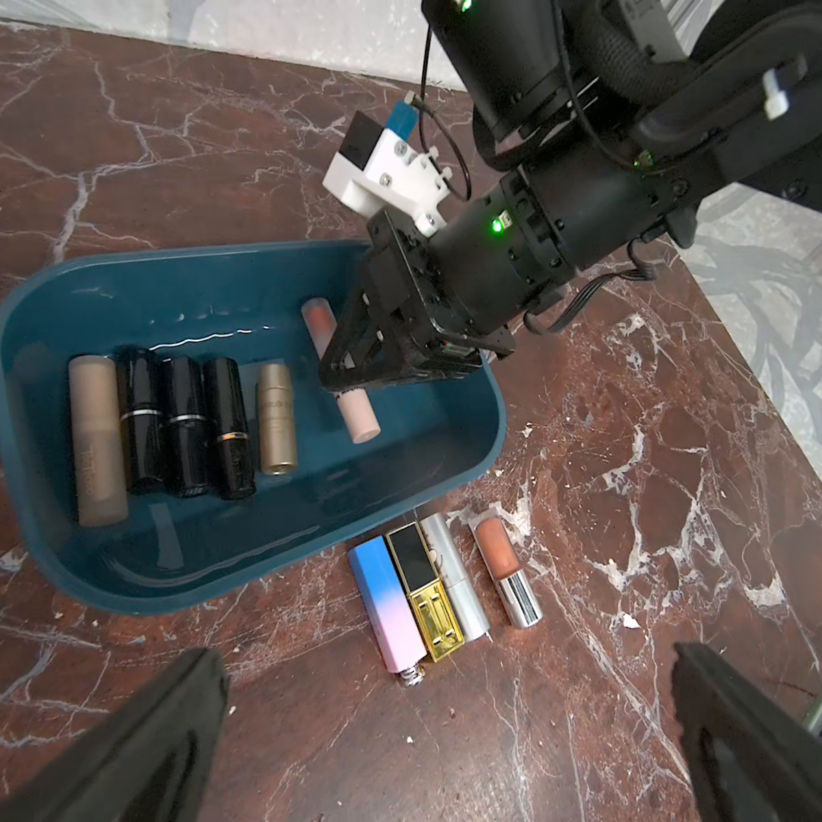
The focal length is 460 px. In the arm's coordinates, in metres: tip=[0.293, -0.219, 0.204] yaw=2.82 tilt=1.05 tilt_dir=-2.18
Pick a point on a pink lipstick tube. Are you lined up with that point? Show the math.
Pink lipstick tube: pixel (361, 418)
Spot straight below the gripper: (286, 683)
Offset right in the picture ≈ 0.019 m
Offset up in the picture ≈ 0.139 m
Picture right, in the arm's axes = (cos(yaw), sin(yaw)) = (cos(2.82), sin(2.82)) = (-0.949, 0.316)
Picture up, in the arm's axes = (-sin(yaw), cos(yaw)) = (-0.316, -0.949)
Move = offset right × picture right + offset up × picture up = 0.019 × (-0.949, 0.316) + 0.139 × (-0.316, -0.949) = (-0.062, -0.126) m
New position = tip + move = (0.293, -0.219) + (-0.062, -0.126) = (0.231, -0.345) m
Distance to move = √((-0.062)² + (-0.126)²) = 0.140 m
Lined up (within 0.02 m)? 0.140 ≥ 0.02, so no
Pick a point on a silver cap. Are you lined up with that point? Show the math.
Silver cap: pixel (521, 602)
Spot straight below the gripper: (286, 683)
Offset right in the picture ≈ 0.141 m
Offset up in the picture ≈ 0.044 m
Picture right, in the arm's axes = (cos(yaw), sin(yaw)) = (cos(2.82), sin(2.82)) = (-0.949, 0.316)
Picture up, in the arm's axes = (-sin(yaw), cos(yaw)) = (-0.316, -0.949)
Move = offset right × picture right + offset up × picture up = 0.141 × (-0.949, 0.316) + 0.044 × (-0.316, -0.949) = (-0.148, 0.003) m
New position = tip + move = (0.293, -0.219) + (-0.148, 0.003) = (0.145, -0.216) m
Distance to move = √((-0.148)² + 0.003²) = 0.148 m
Lined up (within 0.02 m)? 0.148 ≥ 0.02, so no
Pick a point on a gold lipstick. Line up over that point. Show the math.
Gold lipstick: pixel (279, 418)
Spot straight below the gripper: (286, 683)
Offset right in the picture ≈ -0.030 m
Offset up in the picture ≈ 0.131 m
Picture right, in the arm's axes = (cos(yaw), sin(yaw)) = (cos(2.82), sin(2.82)) = (-0.949, 0.316)
Picture up, in the arm's axes = (-sin(yaw), cos(yaw)) = (-0.316, -0.949)
Move = offset right × picture right + offset up × picture up = -0.030 × (-0.949, 0.316) + 0.131 × (-0.316, -0.949) = (-0.013, -0.134) m
New position = tip + move = (0.293, -0.219) + (-0.013, -0.134) = (0.280, -0.353) m
Distance to move = √((-0.013)² + (-0.134)²) = 0.135 m
Lined up before the move (within 0.02 m)? 0.135 ≥ 0.02, so no
